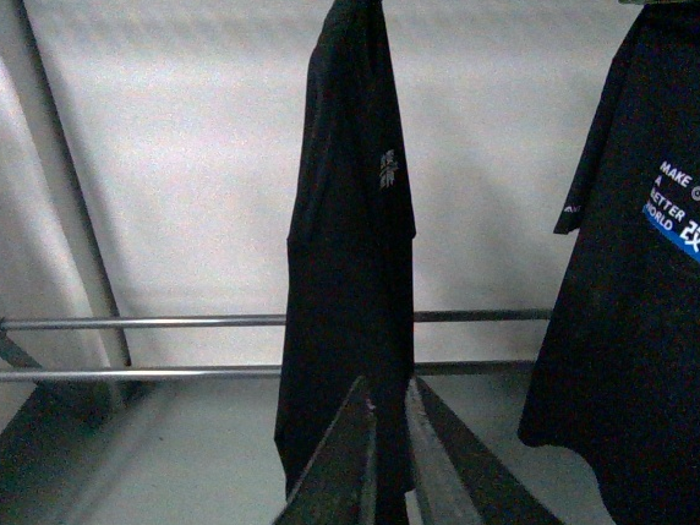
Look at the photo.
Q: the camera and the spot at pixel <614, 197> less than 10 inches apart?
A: no
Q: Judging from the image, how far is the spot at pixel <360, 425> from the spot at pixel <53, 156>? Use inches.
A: 51.7 inches
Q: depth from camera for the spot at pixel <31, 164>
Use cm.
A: 110.8 centimeters
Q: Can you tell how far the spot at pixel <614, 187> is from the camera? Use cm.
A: 65.2 centimeters
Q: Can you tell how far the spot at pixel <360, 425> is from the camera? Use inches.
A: 3.2 inches
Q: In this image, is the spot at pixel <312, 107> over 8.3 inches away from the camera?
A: yes
